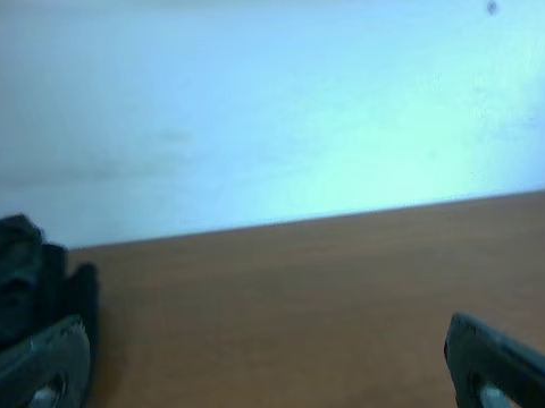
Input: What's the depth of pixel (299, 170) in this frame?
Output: About 63.7cm
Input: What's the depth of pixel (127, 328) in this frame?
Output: About 42.1cm
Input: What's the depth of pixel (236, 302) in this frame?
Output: About 45.4cm
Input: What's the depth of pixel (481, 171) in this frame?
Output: About 69.7cm
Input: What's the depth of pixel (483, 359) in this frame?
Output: About 8.0cm
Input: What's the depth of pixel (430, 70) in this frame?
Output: About 61.4cm
